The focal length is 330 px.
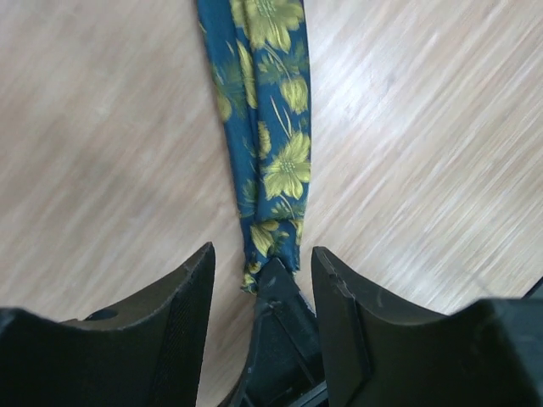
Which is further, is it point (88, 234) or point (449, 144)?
point (449, 144)

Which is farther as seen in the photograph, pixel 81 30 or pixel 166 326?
pixel 81 30

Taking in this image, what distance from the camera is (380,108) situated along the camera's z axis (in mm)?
233

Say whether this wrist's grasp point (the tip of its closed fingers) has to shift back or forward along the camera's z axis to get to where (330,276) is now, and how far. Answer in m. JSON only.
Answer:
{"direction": "back", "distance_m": 0.048}

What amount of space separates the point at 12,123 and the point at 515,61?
1.114ft

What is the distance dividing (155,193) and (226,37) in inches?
4.16

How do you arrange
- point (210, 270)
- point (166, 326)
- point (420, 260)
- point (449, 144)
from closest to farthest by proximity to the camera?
point (166, 326) → point (210, 270) → point (449, 144) → point (420, 260)

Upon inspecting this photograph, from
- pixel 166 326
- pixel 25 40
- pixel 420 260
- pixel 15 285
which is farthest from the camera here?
pixel 420 260

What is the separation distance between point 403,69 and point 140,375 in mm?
239

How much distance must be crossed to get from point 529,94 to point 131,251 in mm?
317

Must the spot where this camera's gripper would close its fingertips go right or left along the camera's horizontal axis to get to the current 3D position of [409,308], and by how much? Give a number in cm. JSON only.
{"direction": "right", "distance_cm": 3.4}

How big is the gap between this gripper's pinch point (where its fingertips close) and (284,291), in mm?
83

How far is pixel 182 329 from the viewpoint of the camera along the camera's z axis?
8.9 centimetres

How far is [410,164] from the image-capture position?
0.250 metres

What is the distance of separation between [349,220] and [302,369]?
109 mm

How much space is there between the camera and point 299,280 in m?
0.259

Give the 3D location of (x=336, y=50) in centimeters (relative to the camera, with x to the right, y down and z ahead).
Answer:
(4.2, -10.1, 21.5)

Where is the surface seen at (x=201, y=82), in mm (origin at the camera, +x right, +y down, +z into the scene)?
(-43, -75, 204)

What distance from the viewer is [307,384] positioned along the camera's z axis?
7.93 inches

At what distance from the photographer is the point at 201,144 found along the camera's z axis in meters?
0.215

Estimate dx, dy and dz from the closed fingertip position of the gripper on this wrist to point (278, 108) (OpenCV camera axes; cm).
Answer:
(0.7, -7.7, 5.4)

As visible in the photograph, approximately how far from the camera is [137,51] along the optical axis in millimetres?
192

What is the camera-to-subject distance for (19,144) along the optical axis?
0.192 m

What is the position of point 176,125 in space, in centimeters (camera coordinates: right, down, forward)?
(-6.0, -5.0, 20.8)

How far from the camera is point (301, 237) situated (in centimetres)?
24.8

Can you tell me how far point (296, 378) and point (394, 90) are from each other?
0.666 feet
